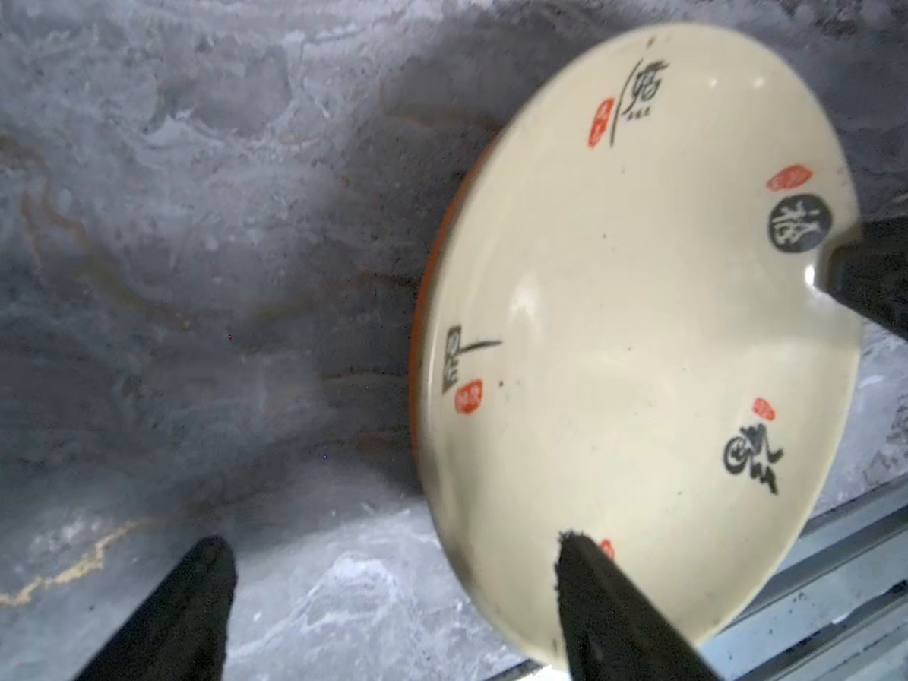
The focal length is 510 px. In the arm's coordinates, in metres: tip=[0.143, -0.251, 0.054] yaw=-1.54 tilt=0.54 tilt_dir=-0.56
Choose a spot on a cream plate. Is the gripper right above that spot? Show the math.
Cream plate: at (639, 353)
Where the gripper would land: (337, 473)
Gap right in the picture ~ 0.096 m
Gap up in the picture ~ 0.027 m
Picture right, in the arm's axes = (cos(yaw), sin(yaw)) = (cos(-1.54), sin(-1.54)) = (0.031, -1.000)
Picture up, in the arm's axes = (-sin(yaw), cos(yaw)) = (1.000, 0.031)
Move = gap right * picture right + gap up * picture up = 0.096 * (0.031, -1.000) + 0.027 * (1.000, 0.031) = (0.030, -0.095) m
New position = tip + move = (0.143, -0.251) + (0.030, -0.095) = (0.173, -0.346) m
Length of the move = sqrt(0.030**2 + (-0.095)**2) = 0.100 m
Lined up (within 0.02 m)? 0.100 >= 0.02, so no
